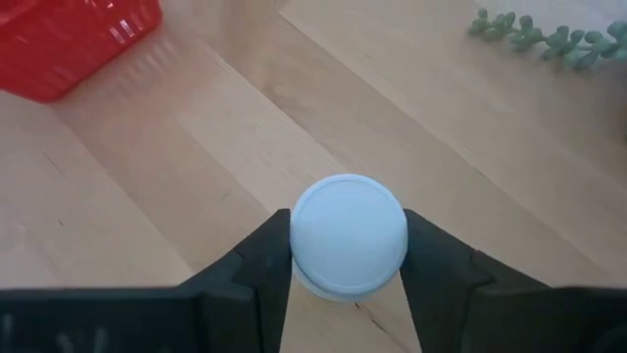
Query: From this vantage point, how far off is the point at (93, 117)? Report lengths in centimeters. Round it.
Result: 17 cm
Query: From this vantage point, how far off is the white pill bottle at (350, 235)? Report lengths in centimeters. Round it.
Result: 9 cm
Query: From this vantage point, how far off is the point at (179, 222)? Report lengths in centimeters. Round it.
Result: 15 cm
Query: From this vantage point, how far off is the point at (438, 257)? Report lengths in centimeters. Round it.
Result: 7 cm
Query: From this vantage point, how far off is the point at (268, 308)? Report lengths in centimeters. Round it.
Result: 7 cm
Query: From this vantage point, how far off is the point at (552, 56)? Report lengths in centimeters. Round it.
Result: 17 cm
